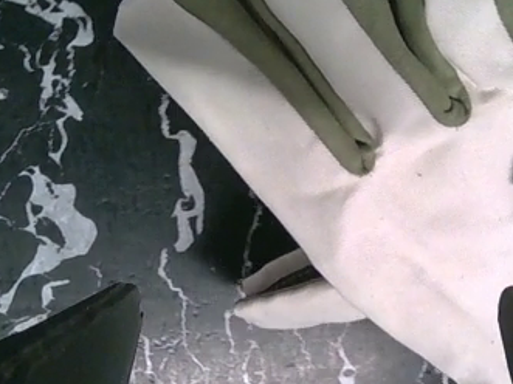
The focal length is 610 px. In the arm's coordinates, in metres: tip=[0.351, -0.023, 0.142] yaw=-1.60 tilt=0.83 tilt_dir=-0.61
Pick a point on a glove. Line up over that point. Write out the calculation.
Glove: pixel (372, 47)
Where the gripper would land: (166, 211)
Offset right in the image ≈ 0.032 m
Offset up in the image ≈ 0.062 m
Image right, in the arm's axes = (cos(yaw), sin(yaw)) = (cos(-1.60), sin(-1.60)) = (-0.029, -1.000)
Image up, in the arm's axes = (-sin(yaw), cos(yaw)) = (1.000, -0.029)
Move = offset right × image right + offset up × image up = 0.032 × (-0.029, -1.000) + 0.062 × (1.000, -0.029) = (0.061, -0.034) m
New position = tip + move = (0.351, -0.023) + (0.061, -0.034) = (0.412, -0.057) m
Length of the move = √(0.061² + (-0.034)²) = 0.070 m
Lined up before the move (within 0.02 m)? 0.070 ≥ 0.02, so no
